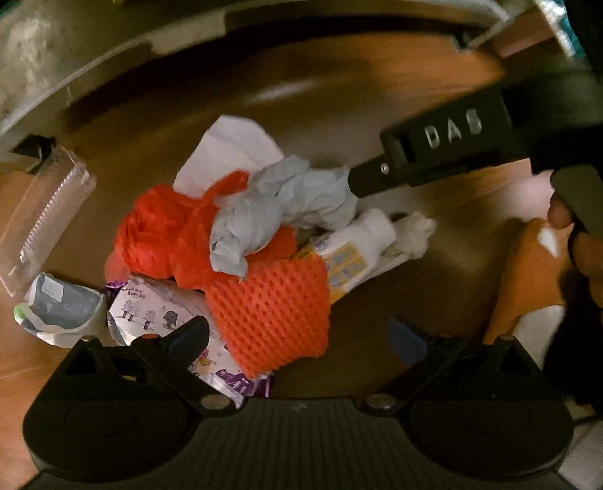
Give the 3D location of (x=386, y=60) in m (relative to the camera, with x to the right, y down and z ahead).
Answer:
(0.106, -0.229, 0.271)

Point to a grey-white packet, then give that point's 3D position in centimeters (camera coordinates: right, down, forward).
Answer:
(60,305), at (-25.2, 5.8, 21.6)

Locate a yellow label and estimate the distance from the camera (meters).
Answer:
(354, 248), 0.236 meters

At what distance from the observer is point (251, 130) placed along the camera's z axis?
10.02 inches

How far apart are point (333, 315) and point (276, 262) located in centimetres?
11.0

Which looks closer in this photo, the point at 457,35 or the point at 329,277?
the point at 329,277

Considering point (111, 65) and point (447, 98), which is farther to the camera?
point (447, 98)

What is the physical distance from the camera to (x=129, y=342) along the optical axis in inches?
7.84

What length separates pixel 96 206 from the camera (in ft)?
0.772

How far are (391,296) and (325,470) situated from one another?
11.31 inches

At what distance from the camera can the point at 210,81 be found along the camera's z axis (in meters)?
0.241

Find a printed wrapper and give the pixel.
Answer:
(158, 309)

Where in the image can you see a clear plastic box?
[41,211]

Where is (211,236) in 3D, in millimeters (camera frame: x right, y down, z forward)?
(-66, -11, 207)

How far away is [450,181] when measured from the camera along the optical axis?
1.005 feet

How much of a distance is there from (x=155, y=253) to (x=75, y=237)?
139 mm

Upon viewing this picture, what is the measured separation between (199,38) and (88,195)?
0.628ft

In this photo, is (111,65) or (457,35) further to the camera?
(457,35)

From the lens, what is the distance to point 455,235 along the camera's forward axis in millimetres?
317

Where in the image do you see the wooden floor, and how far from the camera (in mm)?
(377, 98), 276 mm

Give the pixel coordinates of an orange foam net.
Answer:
(267, 313)

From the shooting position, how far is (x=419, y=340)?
0.337ft

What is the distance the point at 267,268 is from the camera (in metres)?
0.217
